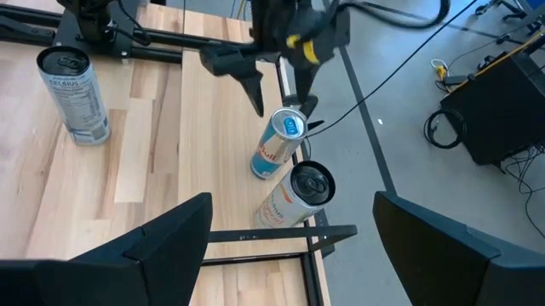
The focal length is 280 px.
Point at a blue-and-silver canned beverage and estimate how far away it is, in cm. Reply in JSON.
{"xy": [284, 134], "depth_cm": 35.7}
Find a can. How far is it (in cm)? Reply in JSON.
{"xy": [66, 71], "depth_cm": 33.2}
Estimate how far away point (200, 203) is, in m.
0.093
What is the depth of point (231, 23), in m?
0.703
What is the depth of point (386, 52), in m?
2.464
